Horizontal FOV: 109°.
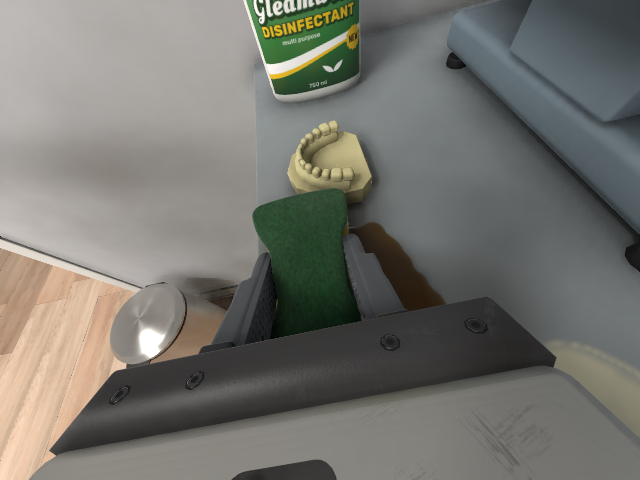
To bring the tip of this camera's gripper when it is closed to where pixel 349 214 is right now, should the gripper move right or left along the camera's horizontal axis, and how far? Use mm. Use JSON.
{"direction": "right", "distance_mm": 30}

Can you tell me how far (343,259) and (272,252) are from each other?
0.04 meters

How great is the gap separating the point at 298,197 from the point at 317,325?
8.4 centimetres

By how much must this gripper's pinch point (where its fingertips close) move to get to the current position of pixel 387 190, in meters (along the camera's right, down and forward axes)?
(0.062, -0.052, 0.034)

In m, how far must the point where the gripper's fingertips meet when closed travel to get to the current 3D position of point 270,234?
0.03

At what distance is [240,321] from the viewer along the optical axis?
0.09m

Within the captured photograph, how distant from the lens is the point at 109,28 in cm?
28.5

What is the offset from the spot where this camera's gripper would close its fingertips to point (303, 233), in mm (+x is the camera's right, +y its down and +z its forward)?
(-4, -15, -12)

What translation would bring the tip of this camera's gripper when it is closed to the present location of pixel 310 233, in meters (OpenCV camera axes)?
(0.001, -0.015, -0.012)

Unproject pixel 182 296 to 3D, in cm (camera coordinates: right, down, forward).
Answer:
(-46.1, 18.9, 76.1)

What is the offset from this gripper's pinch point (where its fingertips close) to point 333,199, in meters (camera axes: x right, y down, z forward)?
(0.015, -0.038, -0.002)

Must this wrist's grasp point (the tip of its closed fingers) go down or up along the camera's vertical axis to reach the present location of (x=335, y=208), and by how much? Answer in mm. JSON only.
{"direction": "up", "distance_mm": 31}

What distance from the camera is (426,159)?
196mm

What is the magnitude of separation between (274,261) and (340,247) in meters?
0.04

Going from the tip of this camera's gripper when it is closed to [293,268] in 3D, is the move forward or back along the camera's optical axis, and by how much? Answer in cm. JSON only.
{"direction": "back", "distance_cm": 2.2}

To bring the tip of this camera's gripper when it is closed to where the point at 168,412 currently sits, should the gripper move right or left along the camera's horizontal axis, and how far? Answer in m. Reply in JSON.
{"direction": "left", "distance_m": 0.028}

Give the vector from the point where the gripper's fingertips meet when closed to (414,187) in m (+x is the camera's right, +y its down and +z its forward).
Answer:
(0.083, -0.053, 0.031)

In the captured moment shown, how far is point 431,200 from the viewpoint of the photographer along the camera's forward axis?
175 mm

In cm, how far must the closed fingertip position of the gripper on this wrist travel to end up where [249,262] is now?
78.0

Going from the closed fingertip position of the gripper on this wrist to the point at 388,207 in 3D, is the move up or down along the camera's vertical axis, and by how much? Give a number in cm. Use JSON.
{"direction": "up", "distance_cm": 3.6}
